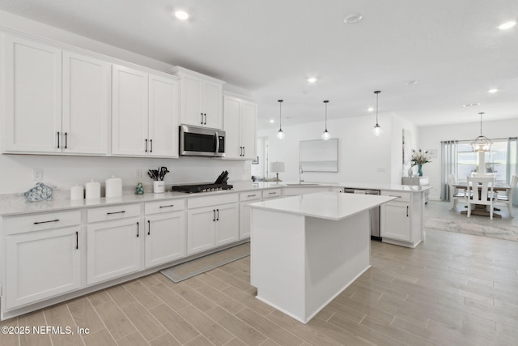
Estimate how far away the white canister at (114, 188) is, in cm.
274.8
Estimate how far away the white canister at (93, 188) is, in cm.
261.9
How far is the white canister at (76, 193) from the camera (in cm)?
250.4
